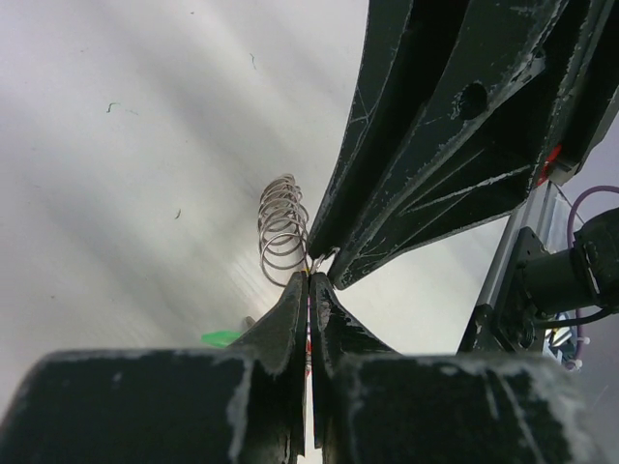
Prompt: how far away is pixel (448, 181) from pixel (404, 135)
(in inches) Use a full sentence.
Response: The 3D distance between pixel (404, 135) and pixel (448, 181) comes to 1.1 inches.

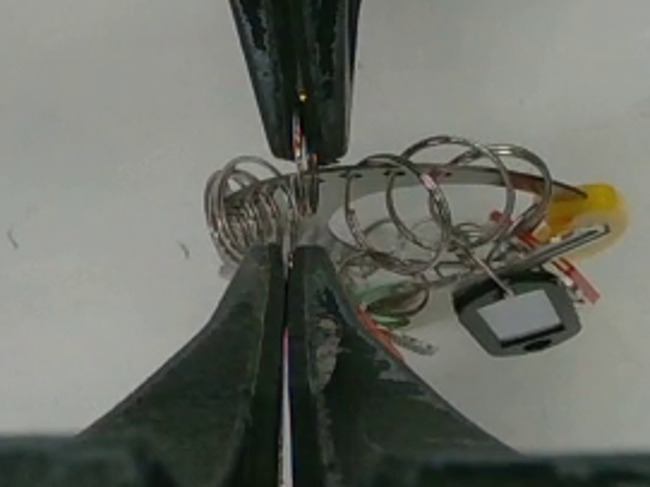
Prompt: how far away is pixel (380, 267) from pixel (512, 394)
(in inches) Use a full sentence.
Response: The 3D distance between pixel (512, 394) and pixel (380, 267) comes to 4.8 inches.

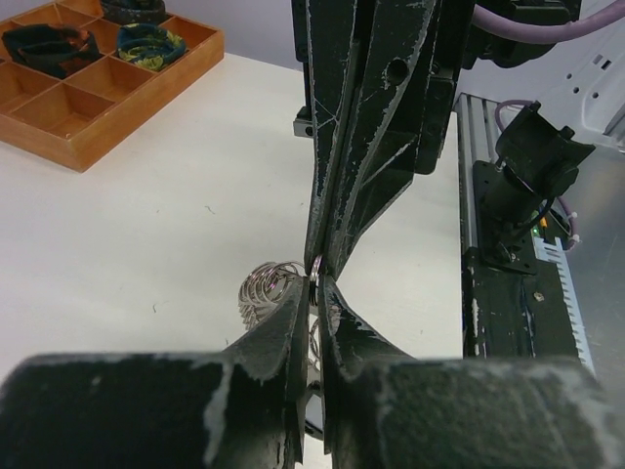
Prompt: how far away is pixel (598, 110) from pixel (297, 241)
(in inches) Use a full sentence.
Response: The 3D distance between pixel (297, 241) and pixel (598, 110) comes to 13.0 inches.

